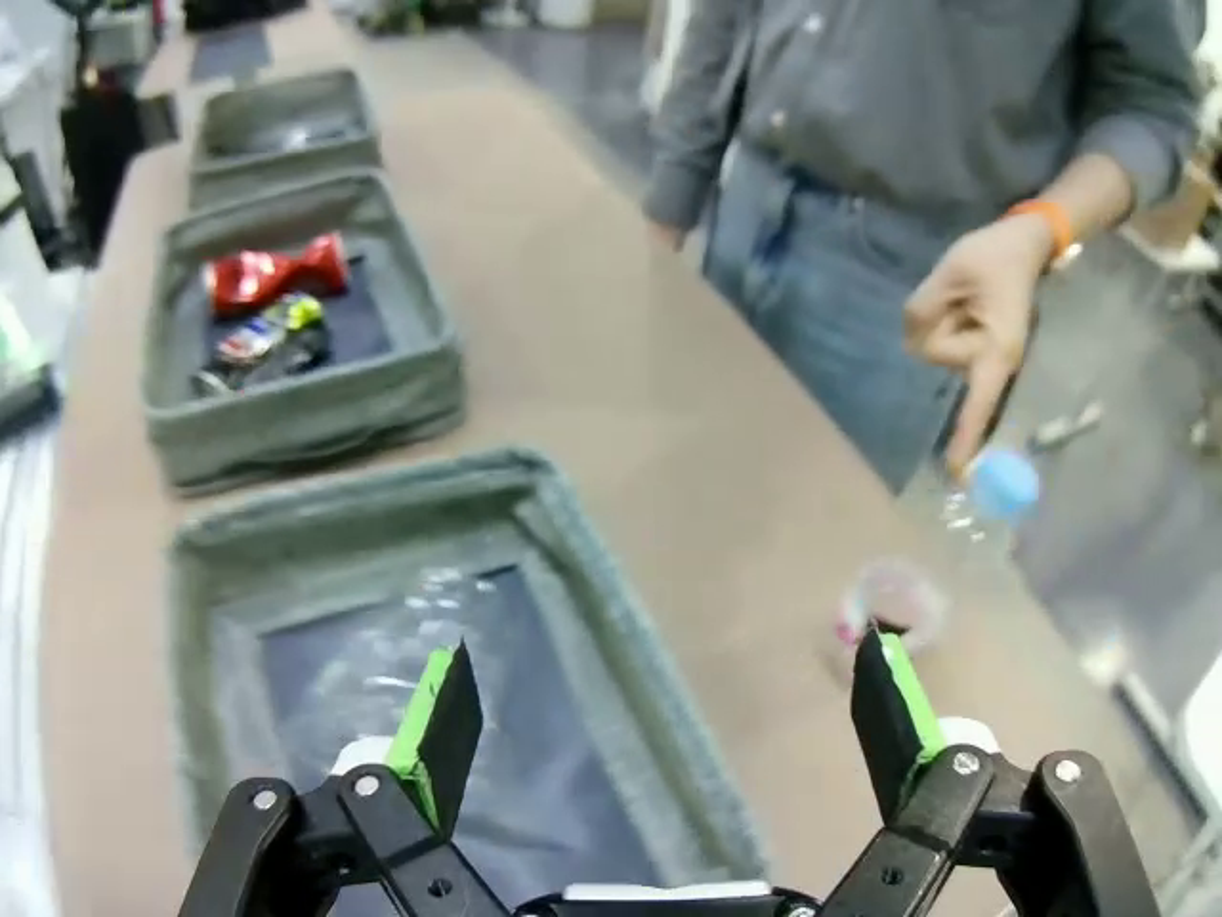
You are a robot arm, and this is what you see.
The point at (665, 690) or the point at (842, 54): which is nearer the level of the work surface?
the point at (665, 690)
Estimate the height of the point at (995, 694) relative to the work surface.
approx. 0.0 cm
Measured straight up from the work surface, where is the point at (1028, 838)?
approx. 26.9 cm
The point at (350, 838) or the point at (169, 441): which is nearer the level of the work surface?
the point at (169, 441)
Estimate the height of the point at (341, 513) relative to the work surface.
approx. 6.0 cm
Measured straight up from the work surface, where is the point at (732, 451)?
approx. 0.0 cm
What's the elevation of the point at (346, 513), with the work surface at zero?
approx. 5.8 cm
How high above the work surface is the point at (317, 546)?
approx. 2.9 cm
